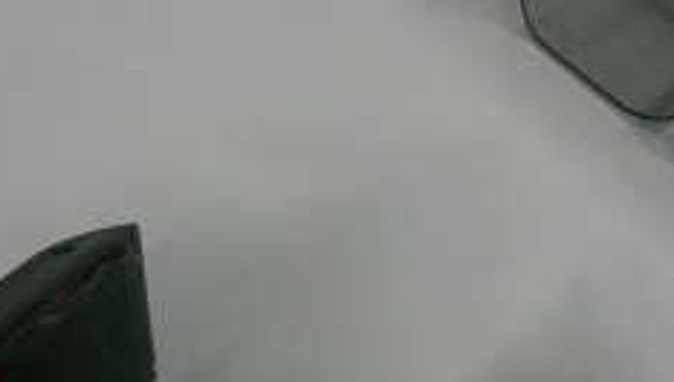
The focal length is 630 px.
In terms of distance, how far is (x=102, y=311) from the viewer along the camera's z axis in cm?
7.7

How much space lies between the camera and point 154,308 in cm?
11.8

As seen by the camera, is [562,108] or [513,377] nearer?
[513,377]

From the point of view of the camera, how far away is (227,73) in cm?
15.9

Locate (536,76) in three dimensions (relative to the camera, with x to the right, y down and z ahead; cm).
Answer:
(5.8, -3.3, 17.9)

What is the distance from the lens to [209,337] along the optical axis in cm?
11.7

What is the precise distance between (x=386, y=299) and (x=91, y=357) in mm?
65

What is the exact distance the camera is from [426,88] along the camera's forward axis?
0.551 ft

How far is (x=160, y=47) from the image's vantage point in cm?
16.0

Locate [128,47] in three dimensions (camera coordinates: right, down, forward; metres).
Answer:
(-0.050, -0.034, 0.158)

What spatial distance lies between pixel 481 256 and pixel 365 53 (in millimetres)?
67

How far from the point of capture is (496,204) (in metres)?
0.147

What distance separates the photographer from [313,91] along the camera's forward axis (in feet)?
0.525

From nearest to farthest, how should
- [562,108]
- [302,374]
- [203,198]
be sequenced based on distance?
[302,374] → [203,198] → [562,108]

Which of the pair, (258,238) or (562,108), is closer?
(258,238)

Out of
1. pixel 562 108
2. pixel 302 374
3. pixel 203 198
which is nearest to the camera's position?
pixel 302 374

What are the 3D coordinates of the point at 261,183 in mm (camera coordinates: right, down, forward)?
(-16, -1, 140)

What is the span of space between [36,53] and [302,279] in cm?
8.3

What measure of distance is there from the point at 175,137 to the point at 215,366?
5.5 cm

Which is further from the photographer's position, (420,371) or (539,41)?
(539,41)

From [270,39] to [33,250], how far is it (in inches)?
3.15

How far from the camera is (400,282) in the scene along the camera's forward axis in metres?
0.130
